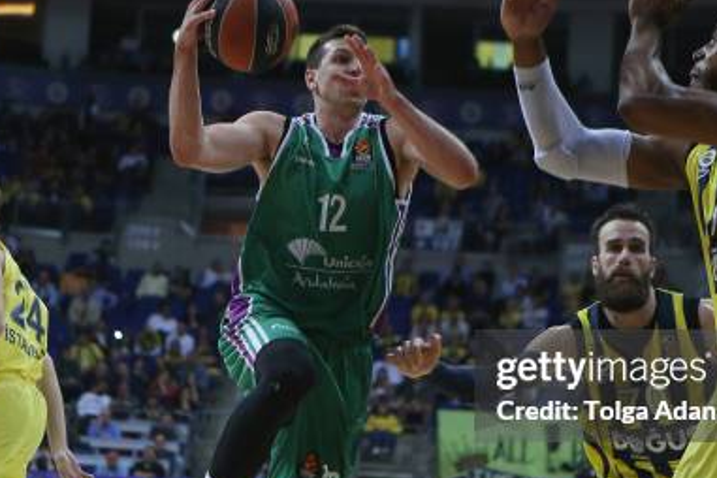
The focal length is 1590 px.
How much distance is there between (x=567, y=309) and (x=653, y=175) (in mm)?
19369

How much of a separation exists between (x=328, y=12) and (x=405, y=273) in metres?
7.90

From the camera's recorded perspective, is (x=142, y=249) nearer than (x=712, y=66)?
No

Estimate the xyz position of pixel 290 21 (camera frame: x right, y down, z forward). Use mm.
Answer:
(-257, -826, 6059)

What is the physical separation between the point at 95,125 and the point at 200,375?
8945 mm

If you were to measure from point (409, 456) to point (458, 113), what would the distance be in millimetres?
12065

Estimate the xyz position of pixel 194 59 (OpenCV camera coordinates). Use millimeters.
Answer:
(-558, -613, 5438)

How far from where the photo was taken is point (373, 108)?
2481 cm

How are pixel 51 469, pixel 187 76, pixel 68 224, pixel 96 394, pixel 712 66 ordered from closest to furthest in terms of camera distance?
pixel 712 66 < pixel 187 76 < pixel 51 469 < pixel 96 394 < pixel 68 224

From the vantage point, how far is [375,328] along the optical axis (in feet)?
19.7

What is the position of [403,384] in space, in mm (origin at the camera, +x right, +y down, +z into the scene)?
(593, 1914, 20850)

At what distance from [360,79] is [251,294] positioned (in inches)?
34.8

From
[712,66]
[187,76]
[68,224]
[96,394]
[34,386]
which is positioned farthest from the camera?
[68,224]

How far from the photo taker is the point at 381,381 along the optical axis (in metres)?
21.3

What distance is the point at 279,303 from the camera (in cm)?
576

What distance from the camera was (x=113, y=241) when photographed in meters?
27.0

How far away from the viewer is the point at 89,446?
19.4m

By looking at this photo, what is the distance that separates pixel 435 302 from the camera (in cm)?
2531

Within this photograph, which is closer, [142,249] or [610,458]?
[610,458]

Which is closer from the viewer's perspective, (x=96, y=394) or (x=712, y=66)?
(x=712, y=66)

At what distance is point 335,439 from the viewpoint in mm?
5719

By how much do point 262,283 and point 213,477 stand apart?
0.79 m

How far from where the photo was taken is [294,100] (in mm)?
30074
